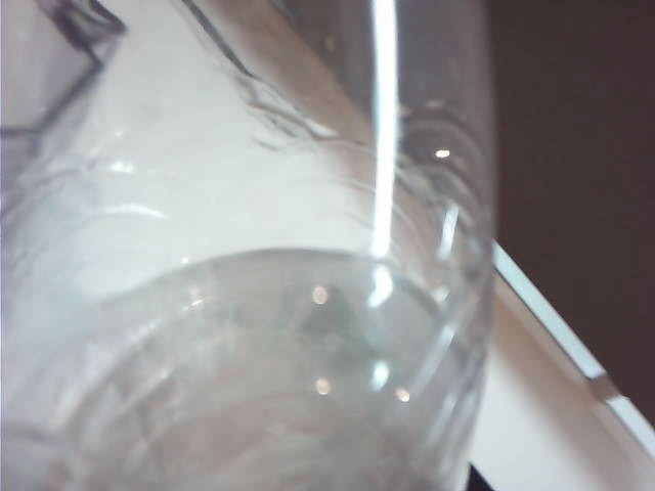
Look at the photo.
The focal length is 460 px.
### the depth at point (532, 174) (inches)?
15.1 in.

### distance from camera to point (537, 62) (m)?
0.359 m.

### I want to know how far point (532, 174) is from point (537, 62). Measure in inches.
3.4 in.

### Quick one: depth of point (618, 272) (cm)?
36.8 cm.

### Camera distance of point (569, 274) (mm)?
391 mm.

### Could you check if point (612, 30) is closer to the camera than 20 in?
Yes.

